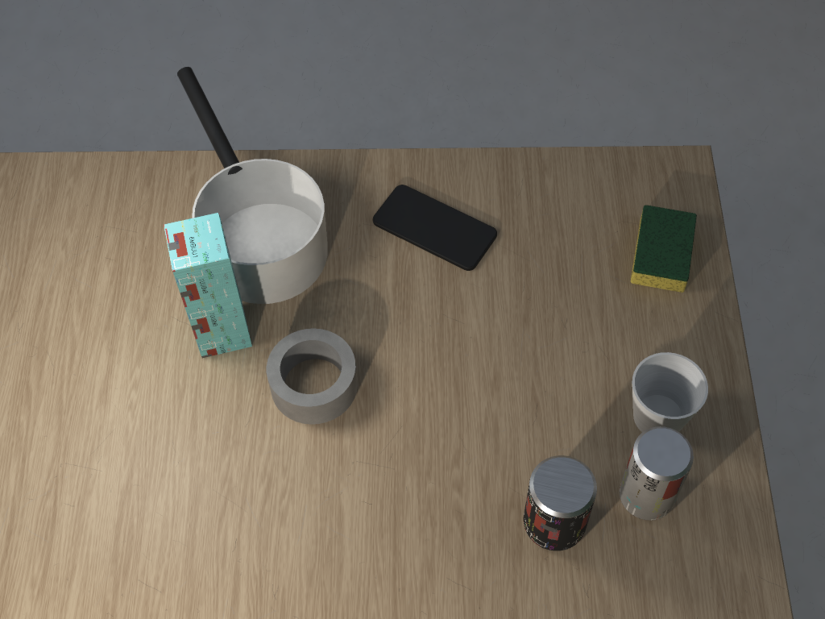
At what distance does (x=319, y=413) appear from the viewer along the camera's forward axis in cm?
143.0

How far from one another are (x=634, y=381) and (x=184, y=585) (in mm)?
573

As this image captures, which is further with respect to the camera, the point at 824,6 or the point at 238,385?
the point at 824,6

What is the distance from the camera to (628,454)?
4.671ft

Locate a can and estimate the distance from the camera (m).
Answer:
(656, 472), 1.279 m

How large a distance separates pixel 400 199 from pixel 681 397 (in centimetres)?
47.1

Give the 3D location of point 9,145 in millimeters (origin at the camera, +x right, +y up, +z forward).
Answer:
(-873, 355, 2539)

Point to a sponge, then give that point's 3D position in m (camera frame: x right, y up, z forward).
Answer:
(664, 248), at (0.331, 0.080, 1.544)

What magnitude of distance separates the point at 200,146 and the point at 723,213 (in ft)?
3.663

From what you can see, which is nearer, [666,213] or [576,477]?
[576,477]

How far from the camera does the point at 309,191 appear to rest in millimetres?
1560

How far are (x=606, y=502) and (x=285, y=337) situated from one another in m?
0.440

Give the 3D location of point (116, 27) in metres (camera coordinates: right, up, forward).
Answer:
(-0.687, 0.653, 2.722)

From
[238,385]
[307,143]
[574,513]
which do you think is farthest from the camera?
[307,143]

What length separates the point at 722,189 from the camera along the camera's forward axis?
2449mm

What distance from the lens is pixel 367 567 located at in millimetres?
1354

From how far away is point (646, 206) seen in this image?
158.0 cm

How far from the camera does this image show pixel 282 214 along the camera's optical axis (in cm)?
161.7

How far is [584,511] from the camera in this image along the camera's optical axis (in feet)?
4.177
